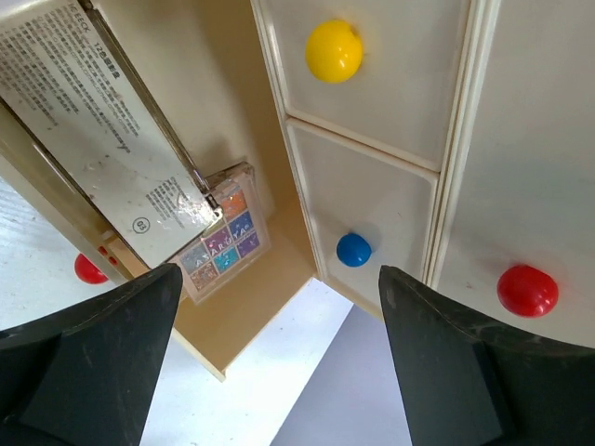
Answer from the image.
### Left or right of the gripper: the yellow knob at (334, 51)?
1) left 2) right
2

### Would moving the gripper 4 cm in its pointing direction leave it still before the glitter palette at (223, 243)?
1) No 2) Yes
2

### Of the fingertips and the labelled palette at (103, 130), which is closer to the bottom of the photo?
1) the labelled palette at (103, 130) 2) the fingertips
2

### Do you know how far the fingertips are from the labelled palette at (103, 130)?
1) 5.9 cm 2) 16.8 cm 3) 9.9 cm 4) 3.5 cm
3

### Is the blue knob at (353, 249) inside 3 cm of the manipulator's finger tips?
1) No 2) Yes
1

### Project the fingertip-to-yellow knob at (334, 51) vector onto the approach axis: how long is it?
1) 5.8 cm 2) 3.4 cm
2

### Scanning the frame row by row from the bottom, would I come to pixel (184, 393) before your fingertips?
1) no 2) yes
2

